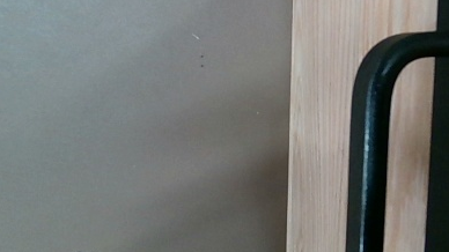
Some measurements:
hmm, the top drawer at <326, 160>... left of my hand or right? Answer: right
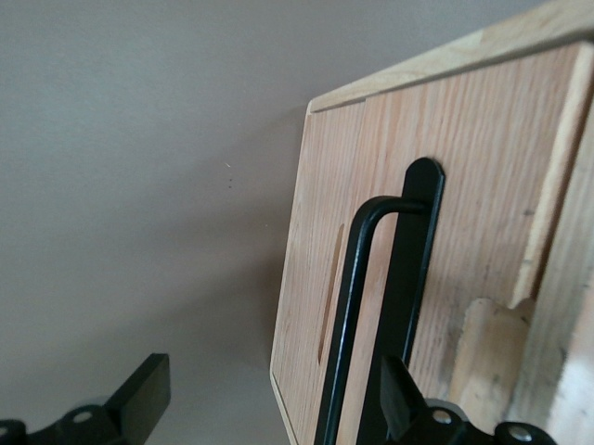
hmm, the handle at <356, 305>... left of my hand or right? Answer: right
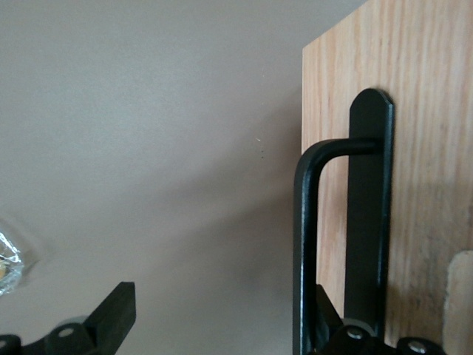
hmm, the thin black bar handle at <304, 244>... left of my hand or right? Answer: right
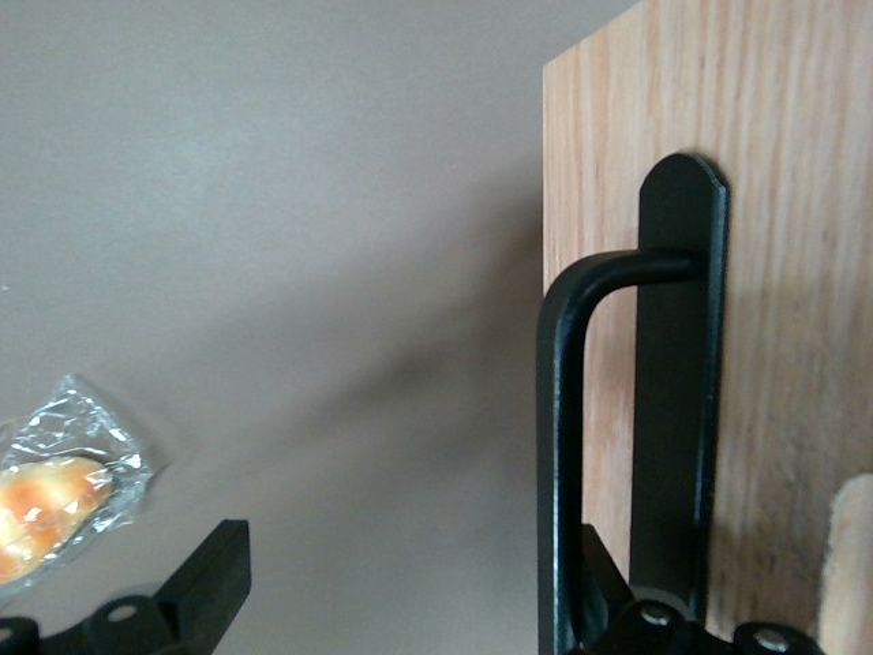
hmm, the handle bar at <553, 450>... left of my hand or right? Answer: right
